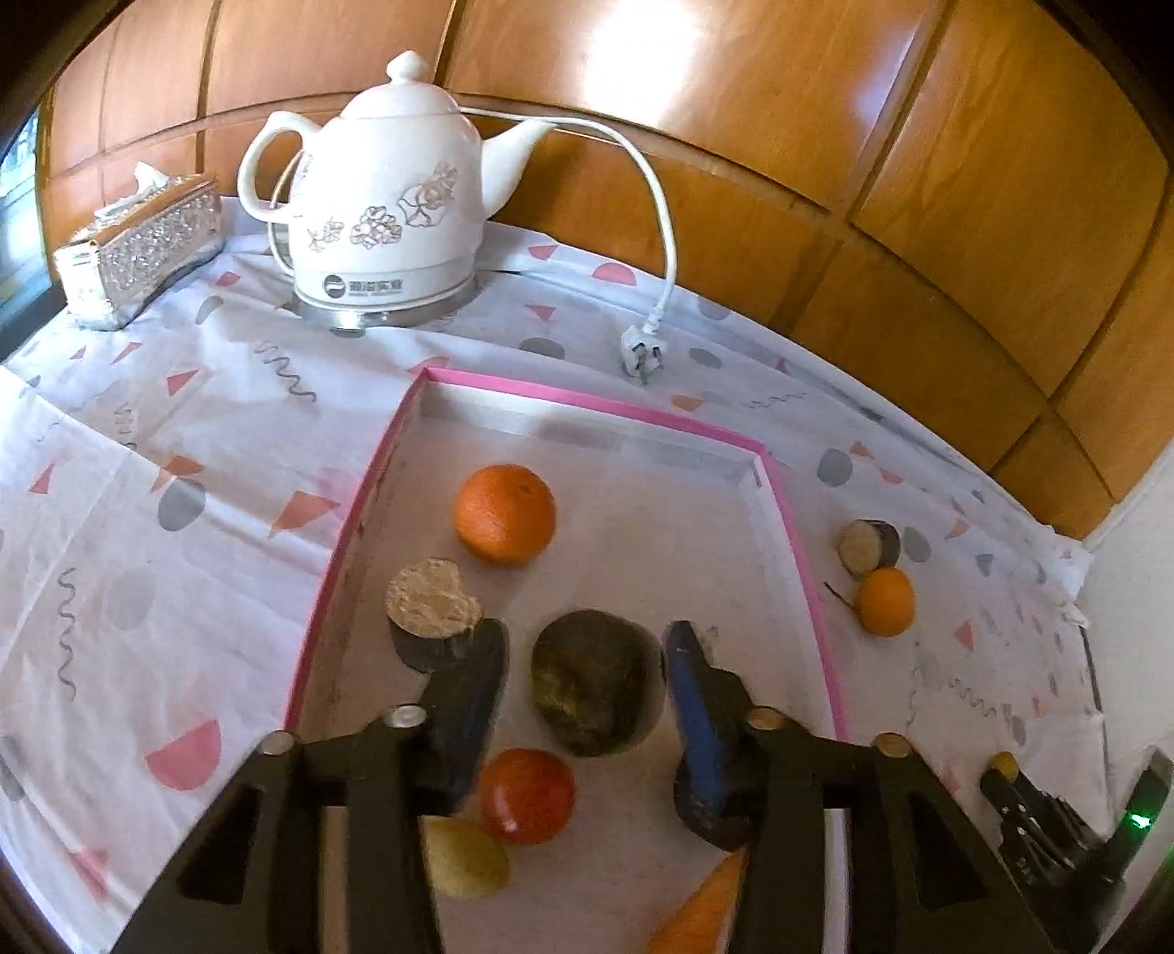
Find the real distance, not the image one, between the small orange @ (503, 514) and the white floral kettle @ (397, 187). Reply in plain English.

They're about 21 cm apart.

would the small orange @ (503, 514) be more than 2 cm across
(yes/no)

yes

